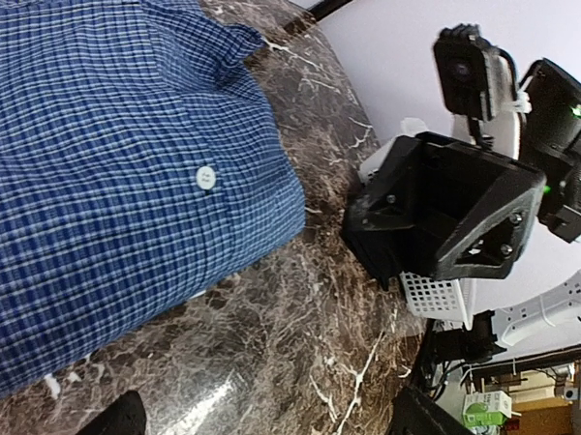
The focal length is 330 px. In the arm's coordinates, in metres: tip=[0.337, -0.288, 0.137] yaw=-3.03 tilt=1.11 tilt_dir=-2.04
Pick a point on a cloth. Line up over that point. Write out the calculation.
Cloth: at (98, 103)
Spot straight below the gripper: (115, 385)
Gap right in the image: about -0.058 m
Gap up in the image: about 0.135 m
Image right, in the arm's axes = (cos(yaw), sin(yaw)) = (cos(-3.03), sin(-3.03)) = (-0.994, -0.111)
Image up, in the arm's axes = (-sin(yaw), cos(yaw)) = (0.111, -0.994)
Move = gap right * image right + gap up * image up = -0.058 * (-0.994, -0.111) + 0.135 * (0.111, -0.994) = (0.073, -0.128) m
Goal = tip + move = (0.337, -0.288) + (0.073, -0.128) = (0.410, -0.416) m
Length of the move = sqrt(0.073^2 + (-0.128)^2) = 0.147 m
Lined up already (within 0.02 m)? 0.147 >= 0.02, so no
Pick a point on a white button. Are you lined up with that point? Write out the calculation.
White button: at (205, 176)
Spot straight below the gripper: (115, 385)
Gap right in the image: about 0.009 m
Gap up in the image: about 0.114 m
Image right, in the arm's axes = (cos(yaw), sin(yaw)) = (cos(-3.03), sin(-3.03)) = (-0.994, -0.111)
Image up, in the arm's axes = (-sin(yaw), cos(yaw)) = (0.111, -0.994)
Move = gap right * image right + gap up * image up = 0.009 * (-0.994, -0.111) + 0.114 * (0.111, -0.994) = (0.004, -0.114) m
Goal = tip + move = (0.337, -0.288) + (0.004, -0.114) = (0.341, -0.402) m
Length of the move = sqrt(0.004^2 + (-0.114)^2) = 0.114 m
Lined up (within 0.02 m)? 0.114 >= 0.02, so no
